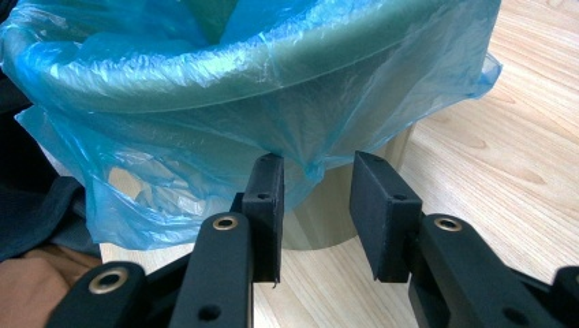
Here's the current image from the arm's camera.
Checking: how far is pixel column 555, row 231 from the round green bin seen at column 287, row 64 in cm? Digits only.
24.8
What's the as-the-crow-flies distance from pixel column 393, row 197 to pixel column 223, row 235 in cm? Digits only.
4.4
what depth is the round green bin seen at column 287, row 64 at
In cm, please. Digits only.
8.0
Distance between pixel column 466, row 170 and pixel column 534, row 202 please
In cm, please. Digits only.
5.2
